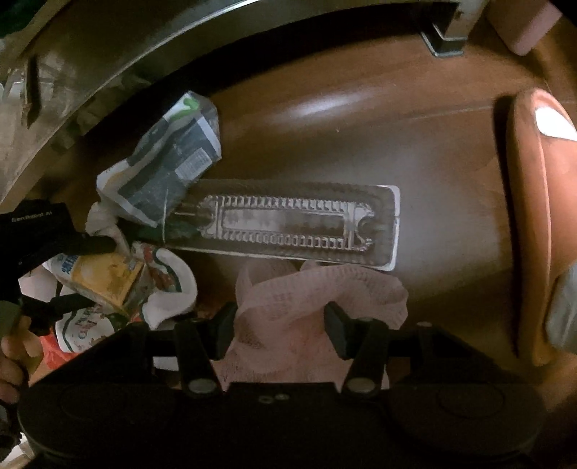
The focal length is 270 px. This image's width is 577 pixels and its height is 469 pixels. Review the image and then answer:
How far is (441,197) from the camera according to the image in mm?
188

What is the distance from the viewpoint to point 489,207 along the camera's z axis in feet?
0.584

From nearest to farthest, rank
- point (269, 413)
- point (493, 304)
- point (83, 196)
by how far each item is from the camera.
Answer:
1. point (269, 413)
2. point (493, 304)
3. point (83, 196)

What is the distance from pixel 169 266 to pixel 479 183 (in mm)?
268

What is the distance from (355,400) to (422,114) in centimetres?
21.9

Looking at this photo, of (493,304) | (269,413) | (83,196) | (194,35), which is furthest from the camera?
(83,196)

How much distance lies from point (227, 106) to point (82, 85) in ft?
0.435

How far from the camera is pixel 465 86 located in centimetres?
17.2

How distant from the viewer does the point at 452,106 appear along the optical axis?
0.583 ft

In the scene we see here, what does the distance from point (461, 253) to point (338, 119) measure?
0.490ft

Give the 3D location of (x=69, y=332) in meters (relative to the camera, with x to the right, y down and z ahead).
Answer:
(-0.214, 0.086, 0.190)

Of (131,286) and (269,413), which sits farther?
(131,286)

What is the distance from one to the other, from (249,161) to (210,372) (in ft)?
0.616

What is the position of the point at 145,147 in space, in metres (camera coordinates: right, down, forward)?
(-0.106, -0.074, 0.173)

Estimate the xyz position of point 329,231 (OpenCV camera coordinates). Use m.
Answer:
(0.034, -0.010, 0.208)

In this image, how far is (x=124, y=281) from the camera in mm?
190

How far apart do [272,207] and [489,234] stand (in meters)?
0.188

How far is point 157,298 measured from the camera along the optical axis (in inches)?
7.43

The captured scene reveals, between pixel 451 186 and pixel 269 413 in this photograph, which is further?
pixel 451 186

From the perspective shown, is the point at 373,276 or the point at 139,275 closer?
the point at 373,276

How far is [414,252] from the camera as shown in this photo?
0.195 metres

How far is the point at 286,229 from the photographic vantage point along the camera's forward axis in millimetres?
215

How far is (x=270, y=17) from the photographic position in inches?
4.72
